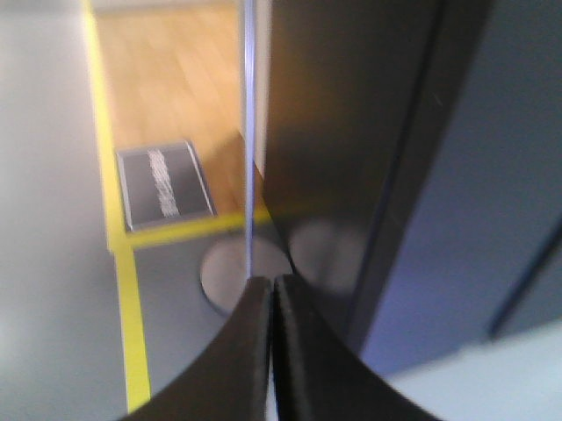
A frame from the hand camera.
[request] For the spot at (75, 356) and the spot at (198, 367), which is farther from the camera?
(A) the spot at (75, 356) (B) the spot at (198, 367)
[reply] (A) the spot at (75, 356)
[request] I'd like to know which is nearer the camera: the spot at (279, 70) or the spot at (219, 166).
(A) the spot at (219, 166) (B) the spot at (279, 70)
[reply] (B) the spot at (279, 70)
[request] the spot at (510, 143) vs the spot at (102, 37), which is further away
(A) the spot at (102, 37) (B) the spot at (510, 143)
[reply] (A) the spot at (102, 37)
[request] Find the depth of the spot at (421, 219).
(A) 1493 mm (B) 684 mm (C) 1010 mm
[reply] (B) 684 mm
